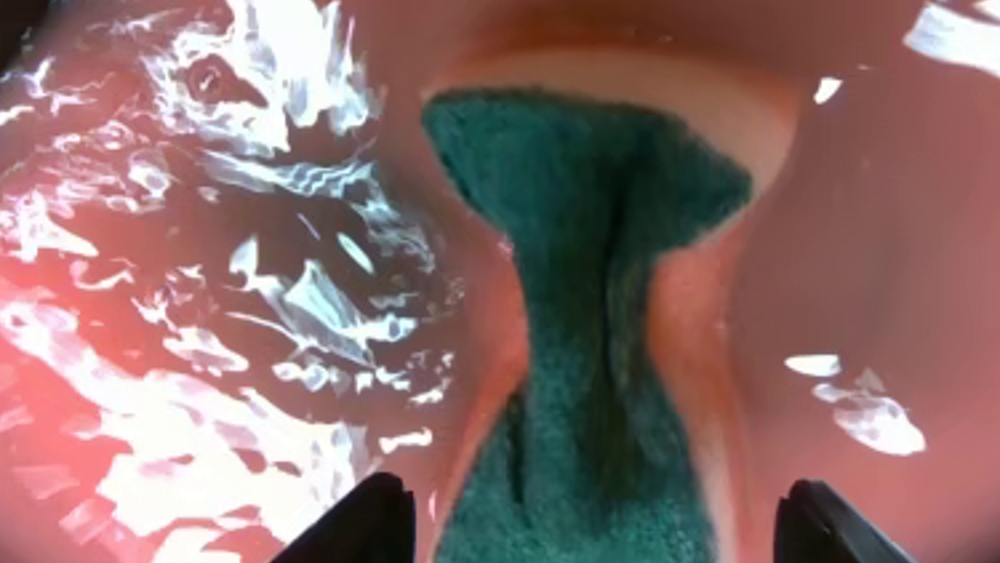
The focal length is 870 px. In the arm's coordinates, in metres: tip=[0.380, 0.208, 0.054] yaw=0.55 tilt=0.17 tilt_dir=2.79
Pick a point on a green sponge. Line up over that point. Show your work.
Green sponge: pixel (577, 548)
Spot straight below the gripper: (607, 398)
Offset right in the image ~ -0.004 m
Offset up in the image ~ -0.026 m
Image right, in the arm's axes = (cos(yaw), sin(yaw)) = (cos(0.55), sin(0.55)) = (0.853, 0.523)
Image up, in the arm's axes = (-sin(yaw), cos(yaw)) = (-0.523, 0.853)
Move = offset right * image right + offset up * image up = -0.004 * (0.853, 0.523) + (-0.026) * (-0.523, 0.853) = (0.010, -0.024) m
New position = tip + move = (0.380, 0.208) + (0.010, -0.024) = (0.390, 0.184) m
Distance to move = sqrt(0.010**2 + (-0.024)**2) = 0.026 m
Lined up to begin with (within 0.02 m)? 0.026 >= 0.02, so no
